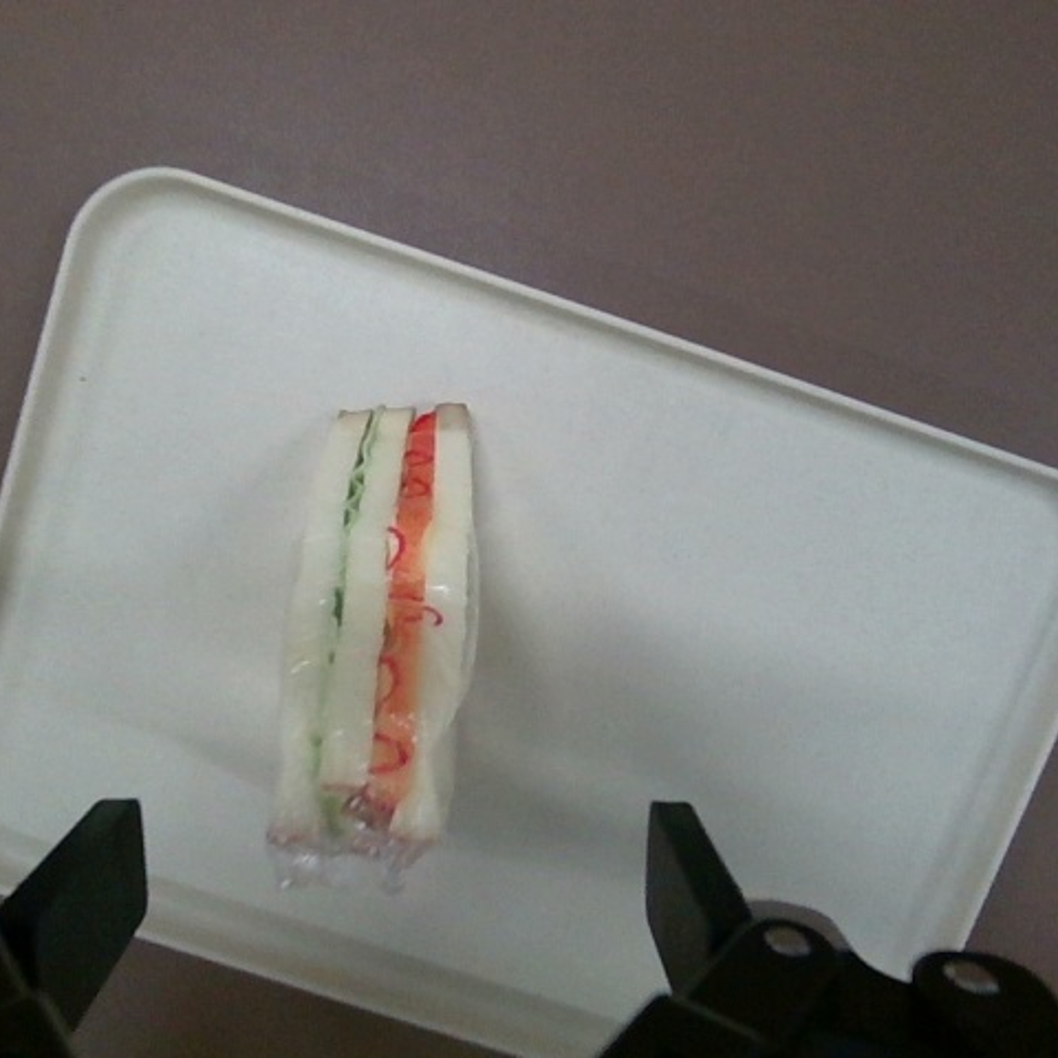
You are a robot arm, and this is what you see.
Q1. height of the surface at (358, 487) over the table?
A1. 1.1 inches

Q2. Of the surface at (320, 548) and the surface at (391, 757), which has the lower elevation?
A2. the surface at (320, 548)

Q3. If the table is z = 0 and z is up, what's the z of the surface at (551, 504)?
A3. 0.0 inches

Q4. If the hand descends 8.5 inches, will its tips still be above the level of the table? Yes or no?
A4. no

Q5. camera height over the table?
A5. 11.9 inches

